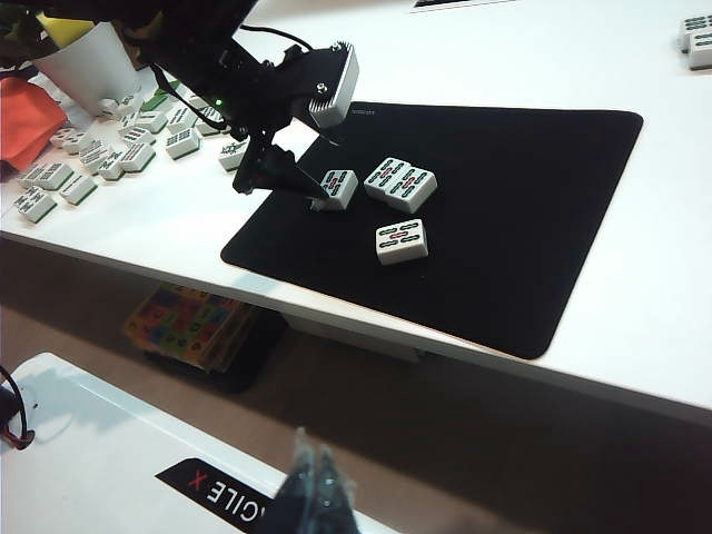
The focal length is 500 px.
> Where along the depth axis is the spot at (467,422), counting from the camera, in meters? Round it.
around 1.13 m
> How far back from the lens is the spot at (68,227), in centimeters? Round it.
around 73 cm
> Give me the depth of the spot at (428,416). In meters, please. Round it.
around 1.17 m
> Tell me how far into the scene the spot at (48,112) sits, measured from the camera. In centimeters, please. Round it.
around 95 cm
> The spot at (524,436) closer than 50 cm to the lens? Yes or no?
no
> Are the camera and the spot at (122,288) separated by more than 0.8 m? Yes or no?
yes
